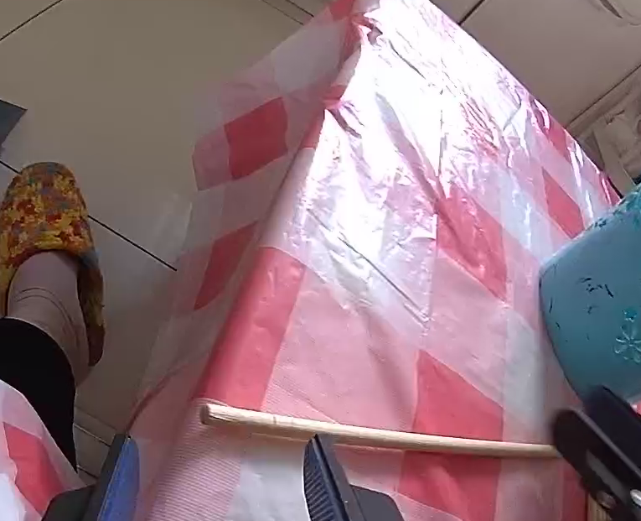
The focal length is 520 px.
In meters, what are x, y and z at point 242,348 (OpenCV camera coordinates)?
(-0.022, 0.025, 0.143)

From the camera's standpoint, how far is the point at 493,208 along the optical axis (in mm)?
282

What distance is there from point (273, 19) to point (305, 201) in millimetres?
1047

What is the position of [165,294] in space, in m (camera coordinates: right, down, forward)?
(-0.191, 0.040, 0.619)

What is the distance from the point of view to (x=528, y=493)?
0.194 m

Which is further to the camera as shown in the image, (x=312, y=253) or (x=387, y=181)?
(x=387, y=181)

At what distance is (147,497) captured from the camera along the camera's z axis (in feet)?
0.370

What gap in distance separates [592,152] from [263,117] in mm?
971

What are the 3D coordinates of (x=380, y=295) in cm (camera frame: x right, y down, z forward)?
(2.2, 1.3, 18.9)

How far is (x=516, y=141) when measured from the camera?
14.12 inches

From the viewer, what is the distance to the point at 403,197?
0.230m

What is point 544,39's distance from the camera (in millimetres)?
1039

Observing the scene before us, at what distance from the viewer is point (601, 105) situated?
1101mm

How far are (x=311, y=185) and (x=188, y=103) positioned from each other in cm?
69.4

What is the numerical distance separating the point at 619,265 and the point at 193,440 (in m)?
0.217

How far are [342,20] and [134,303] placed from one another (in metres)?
0.413

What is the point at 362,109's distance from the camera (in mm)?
242

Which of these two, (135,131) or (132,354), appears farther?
(135,131)

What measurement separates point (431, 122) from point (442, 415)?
0.171 meters

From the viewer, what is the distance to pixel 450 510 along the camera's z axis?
16.3cm

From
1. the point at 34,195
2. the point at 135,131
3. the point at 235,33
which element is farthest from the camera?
the point at 235,33

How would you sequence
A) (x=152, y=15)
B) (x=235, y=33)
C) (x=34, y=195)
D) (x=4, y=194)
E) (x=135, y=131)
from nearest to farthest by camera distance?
1. (x=34, y=195)
2. (x=4, y=194)
3. (x=135, y=131)
4. (x=152, y=15)
5. (x=235, y=33)

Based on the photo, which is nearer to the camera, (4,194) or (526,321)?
(526,321)
